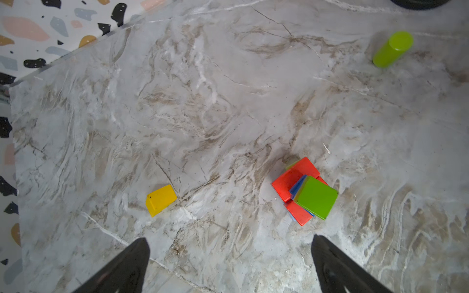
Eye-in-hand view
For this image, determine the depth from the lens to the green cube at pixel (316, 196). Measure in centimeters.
Roughly 15.8 cm.
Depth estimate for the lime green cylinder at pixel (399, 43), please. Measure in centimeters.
The lime green cylinder at pixel (399, 43) sits about 23.3 cm away.
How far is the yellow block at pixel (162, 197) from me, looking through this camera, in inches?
11.1 in, roughly.
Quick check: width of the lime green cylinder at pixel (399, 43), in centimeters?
2.7 cm, roughly.
